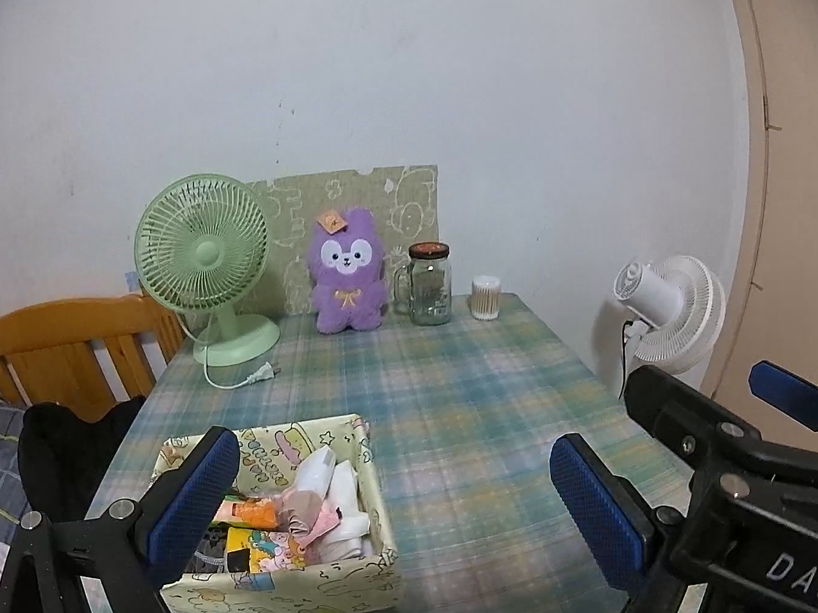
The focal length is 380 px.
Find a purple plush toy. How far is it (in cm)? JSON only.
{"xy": [349, 281], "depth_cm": 65.1}
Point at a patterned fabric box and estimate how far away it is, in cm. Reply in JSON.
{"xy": [291, 586], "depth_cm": 19.1}
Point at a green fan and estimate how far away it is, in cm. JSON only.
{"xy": [203, 257], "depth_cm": 47.8}
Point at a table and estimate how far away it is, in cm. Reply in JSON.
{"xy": [450, 385], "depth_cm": 52.4}
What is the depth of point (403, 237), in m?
0.735
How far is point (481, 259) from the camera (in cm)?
77.6
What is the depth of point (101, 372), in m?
0.743
